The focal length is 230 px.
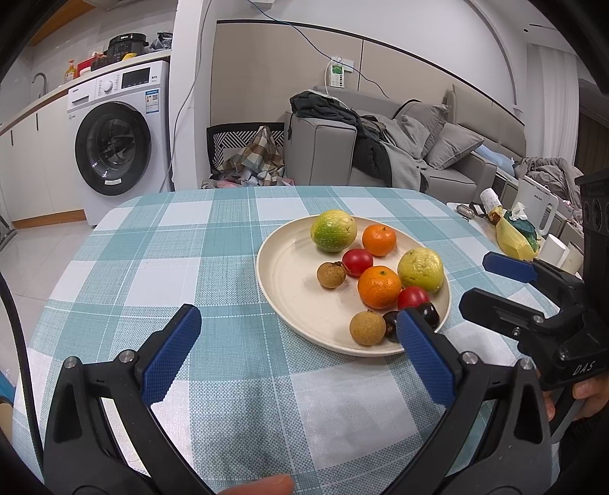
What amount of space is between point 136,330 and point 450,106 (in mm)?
2298

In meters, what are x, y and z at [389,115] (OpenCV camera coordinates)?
(0.684, -0.919, 1.473)

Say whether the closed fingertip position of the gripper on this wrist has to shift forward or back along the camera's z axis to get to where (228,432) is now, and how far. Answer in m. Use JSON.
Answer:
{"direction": "back", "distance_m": 0.025}

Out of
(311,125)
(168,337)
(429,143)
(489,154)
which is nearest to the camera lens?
(168,337)

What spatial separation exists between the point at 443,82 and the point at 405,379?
2.305 meters

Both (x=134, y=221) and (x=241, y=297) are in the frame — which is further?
(x=134, y=221)

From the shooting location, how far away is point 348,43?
1201mm

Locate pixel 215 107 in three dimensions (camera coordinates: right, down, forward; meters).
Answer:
(-0.552, -0.878, 1.329)

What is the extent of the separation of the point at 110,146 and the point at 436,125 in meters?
1.918

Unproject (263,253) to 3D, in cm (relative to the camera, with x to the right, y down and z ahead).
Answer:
(-3.3, 1.5, 22.5)

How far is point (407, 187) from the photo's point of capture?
993 millimetres

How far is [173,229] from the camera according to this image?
29.0 centimetres

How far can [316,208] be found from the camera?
37.4 centimetres

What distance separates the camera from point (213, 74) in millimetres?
1188

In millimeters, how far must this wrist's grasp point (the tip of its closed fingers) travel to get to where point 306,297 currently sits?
82

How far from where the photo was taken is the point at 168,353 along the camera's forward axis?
0.068 metres

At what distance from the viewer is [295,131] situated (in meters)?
1.118

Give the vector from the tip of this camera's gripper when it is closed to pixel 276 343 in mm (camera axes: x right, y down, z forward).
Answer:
(-17, 48, 40)

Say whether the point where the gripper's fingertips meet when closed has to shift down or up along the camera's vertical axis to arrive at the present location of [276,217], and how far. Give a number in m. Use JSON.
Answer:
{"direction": "up", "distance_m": 0.064}

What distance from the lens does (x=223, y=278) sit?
0.226 meters

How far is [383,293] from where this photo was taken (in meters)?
0.185

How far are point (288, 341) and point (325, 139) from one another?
849 mm

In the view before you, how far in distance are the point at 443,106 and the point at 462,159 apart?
44.7cm

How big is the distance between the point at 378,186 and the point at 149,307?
40.44 inches

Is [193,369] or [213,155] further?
[213,155]

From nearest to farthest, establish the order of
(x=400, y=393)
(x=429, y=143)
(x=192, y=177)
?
(x=400, y=393) < (x=192, y=177) < (x=429, y=143)

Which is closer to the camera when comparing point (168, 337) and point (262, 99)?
point (168, 337)
